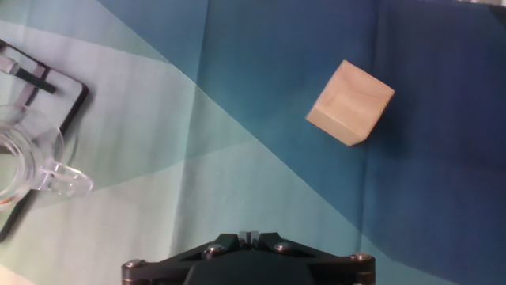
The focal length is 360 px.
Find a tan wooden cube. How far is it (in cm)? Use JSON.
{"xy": [350, 103], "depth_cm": 35.9}
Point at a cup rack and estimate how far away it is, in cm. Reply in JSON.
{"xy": [82, 89], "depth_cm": 40.8}
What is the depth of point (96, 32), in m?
0.427
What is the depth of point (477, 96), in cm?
42.4
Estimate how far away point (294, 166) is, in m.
0.409
